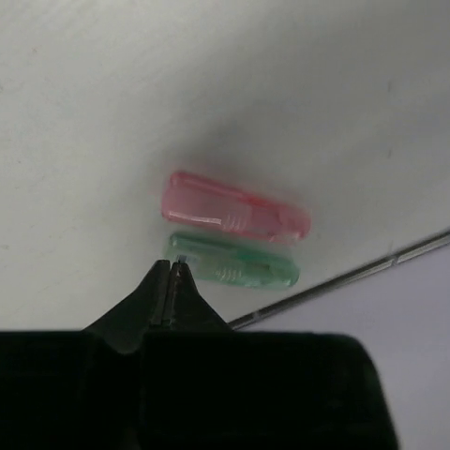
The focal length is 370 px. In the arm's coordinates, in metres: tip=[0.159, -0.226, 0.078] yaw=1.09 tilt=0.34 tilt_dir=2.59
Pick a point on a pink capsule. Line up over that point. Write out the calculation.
Pink capsule: pixel (197, 201)
Where the gripper would land: (173, 204)
Offset right in the picture ≈ 0.012 m
Offset up in the picture ≈ 0.002 m
Picture right, in the arm's axes = (cos(yaw), sin(yaw)) = (cos(1.09), sin(1.09)) = (0.462, 0.887)
Picture up, in the arm's axes = (-sin(yaw), cos(yaw)) = (-0.887, 0.462)
Move = offset right × picture right + offset up × picture up = 0.012 × (0.462, 0.887) + 0.002 × (-0.887, 0.462) = (0.004, 0.012) m
Target = tip + move = (0.159, -0.226) + (0.004, 0.012) = (0.163, -0.214) m
Distance to move = √(0.004² + 0.012²) = 0.013 m
Lined up before moving (within 0.02 m)? 0.013 < 0.02, so yes
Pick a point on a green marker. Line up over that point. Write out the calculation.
Green marker: pixel (214, 260)
Where the gripper would land: (173, 204)
Offset right in the picture ≈ 0.023 m
Offset up in the picture ≈ -0.036 m
Picture right, in the arm's axes = (cos(yaw), sin(yaw)) = (cos(1.09), sin(1.09)) = (0.462, 0.887)
Picture up, in the arm's axes = (-sin(yaw), cos(yaw)) = (-0.887, 0.462)
Move = offset right × picture right + offset up × picture up = 0.023 × (0.462, 0.887) + (-0.036) × (-0.887, 0.462) = (0.043, 0.004) m
Target = tip + move = (0.159, -0.226) + (0.043, 0.004) = (0.202, -0.222) m
Distance to move = √(0.043² + 0.004²) = 0.043 m
Lined up before moving (within 0.02 m)? 0.043 ≥ 0.02, so no
